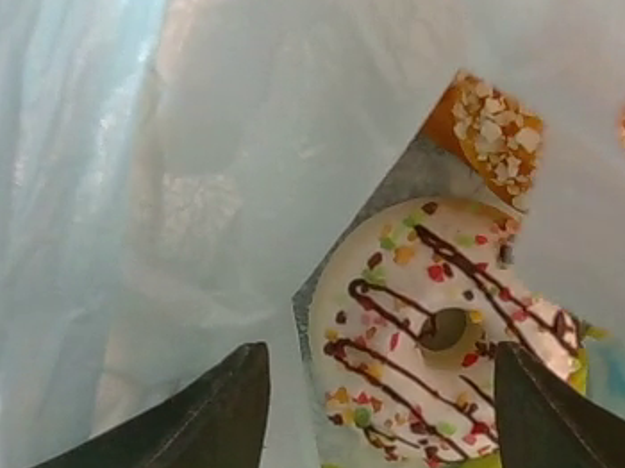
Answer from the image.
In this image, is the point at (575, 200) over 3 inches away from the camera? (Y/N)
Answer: Y
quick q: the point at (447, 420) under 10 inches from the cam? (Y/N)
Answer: Y
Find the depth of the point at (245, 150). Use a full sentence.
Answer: The picture puts the point at (245, 150) at a depth of 7.2 inches.
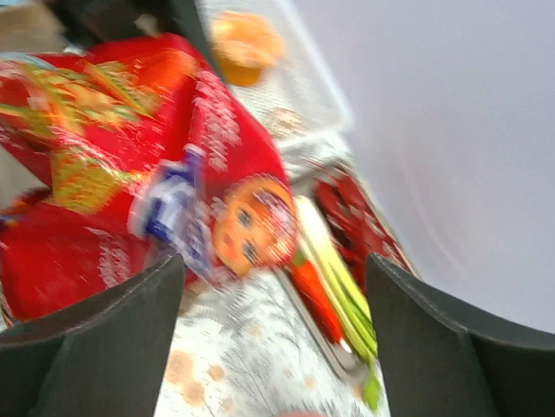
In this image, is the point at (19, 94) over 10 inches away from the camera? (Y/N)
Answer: N
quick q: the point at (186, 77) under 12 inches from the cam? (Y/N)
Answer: Y
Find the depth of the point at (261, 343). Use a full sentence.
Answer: The picture puts the point at (261, 343) at a depth of 22.0 inches.
